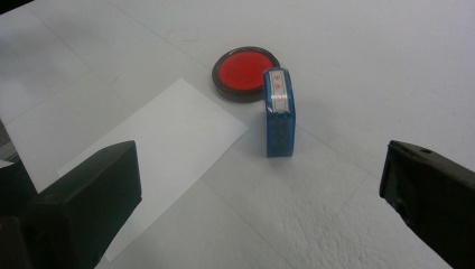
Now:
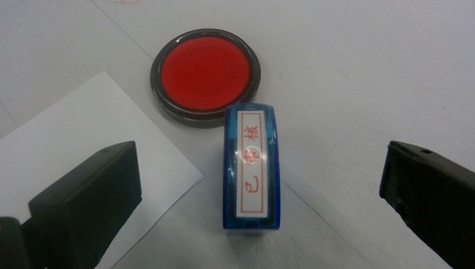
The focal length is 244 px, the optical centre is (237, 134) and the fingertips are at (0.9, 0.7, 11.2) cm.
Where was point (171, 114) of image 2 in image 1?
[226, 96]
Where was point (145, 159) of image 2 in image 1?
[212, 123]
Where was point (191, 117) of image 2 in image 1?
[239, 94]
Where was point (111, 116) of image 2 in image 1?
[188, 102]
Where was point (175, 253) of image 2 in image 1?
[237, 170]
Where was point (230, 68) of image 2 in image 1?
[261, 67]
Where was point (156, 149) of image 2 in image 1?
[218, 117]
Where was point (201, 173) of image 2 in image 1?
[248, 126]
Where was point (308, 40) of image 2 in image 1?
[310, 48]
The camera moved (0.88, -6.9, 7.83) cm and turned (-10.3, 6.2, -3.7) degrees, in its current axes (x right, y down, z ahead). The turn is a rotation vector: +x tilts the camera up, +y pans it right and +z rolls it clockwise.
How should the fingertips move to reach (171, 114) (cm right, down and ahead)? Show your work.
Match in image 1: (226, 96)
Lens distortion: small
With the camera's turn undone = (226, 96) rotated by (10.3, -6.2, 3.7) degrees = (202, 47)
Parallax in y = 47 - 114 = -67 px
Pixels from centre = 47 - 134 = -87 px
Depth = (focal length · move down - pixels from centre · move ahead) / parallax = (244 · (-6.9) - (-87) · 7.83) / (-67) = (-1683.6 - (-681.21)) / (-67) = -1002.39 / (-67) = 15.0 cm
Right of the camera = (x - centre x) · depth / focal length = (171 - 237) · 15.0 / 244 = -4.1 cm
Down from the camera = (y - centre y) · depth / focal length = (114 - 134) · 15.0 / 244 = -1.2 cm
From the fingertips = (right, down, depth) - fingertips = (-4.1, -1.2, 15.0) - (0.9, 0.7, 11.2) = (-5.0, -1.9, 3.8) cm
Would closing now pinch that exact spot? no
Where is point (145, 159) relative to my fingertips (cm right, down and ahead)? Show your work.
Match in image 1: (212, 123)
Lens distortion: small
With the camera's turn undone = (212, 123) rotated by (10.3, -6.2, 3.7) degrees = (186, 75)
Parallax in y = 75 - 159 = -84 px
Pixels from centre = 75 - 134 = -59 px
Depth = (focal length · move down - pixels from centre · move ahead) / parallax = (244 · (-6.9) - (-59) · 7.83) / (-84) = (-1683.6 - (-461.97)) / (-84) = -1221.63 / (-84) = 14.5 cm
Right of the camera = (x - centre x) · depth / focal length = (145 - 237) · 14.5 / 244 = -5.5 cm
Down from the camera = (y - centre y) · depth / focal length = (159 - 134) · 14.5 / 244 = 1.5 cm
From the fingertips = (right, down, depth) - fingertips = (-5.5, 1.5, 14.5) - (0.9, 0.7, 11.2) = (-6.4, 0.8, 3.3) cm
Would closing now pinch that exact spot? no
